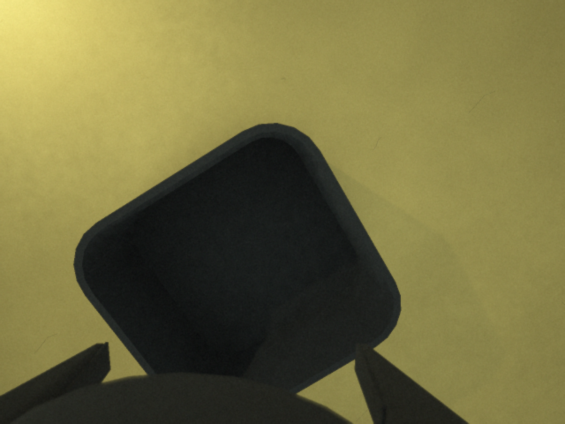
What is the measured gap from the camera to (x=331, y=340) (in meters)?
0.193

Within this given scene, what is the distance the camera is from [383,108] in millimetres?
218

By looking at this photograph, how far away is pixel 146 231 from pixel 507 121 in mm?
246

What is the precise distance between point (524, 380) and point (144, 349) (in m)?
0.277

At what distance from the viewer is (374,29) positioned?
0.687ft

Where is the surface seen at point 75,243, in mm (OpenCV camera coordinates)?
(-134, 20, 221)

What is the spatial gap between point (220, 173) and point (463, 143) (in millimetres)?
161

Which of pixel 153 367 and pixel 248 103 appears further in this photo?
pixel 248 103

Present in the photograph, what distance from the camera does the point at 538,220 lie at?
0.782 ft

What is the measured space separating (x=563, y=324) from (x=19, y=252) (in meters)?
0.385

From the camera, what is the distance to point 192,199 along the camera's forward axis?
218 mm

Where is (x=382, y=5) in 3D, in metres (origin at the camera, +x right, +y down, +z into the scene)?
(0.061, -0.125, 0.207)

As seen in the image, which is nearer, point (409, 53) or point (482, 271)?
point (409, 53)

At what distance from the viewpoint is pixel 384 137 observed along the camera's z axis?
0.727 ft

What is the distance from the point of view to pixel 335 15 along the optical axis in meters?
0.207

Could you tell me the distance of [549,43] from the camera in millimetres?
218
